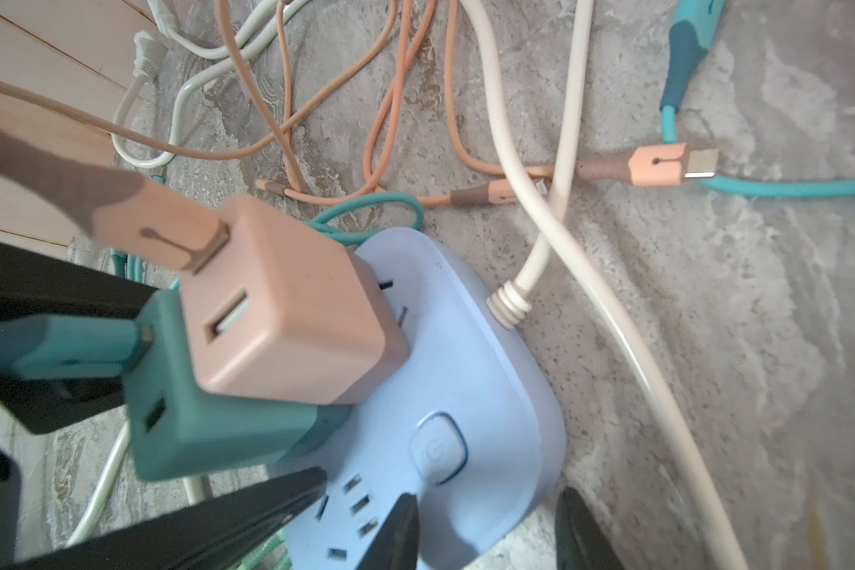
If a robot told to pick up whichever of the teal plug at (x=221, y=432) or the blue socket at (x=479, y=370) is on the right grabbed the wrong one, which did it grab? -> the teal plug
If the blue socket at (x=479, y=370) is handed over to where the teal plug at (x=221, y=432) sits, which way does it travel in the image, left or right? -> left
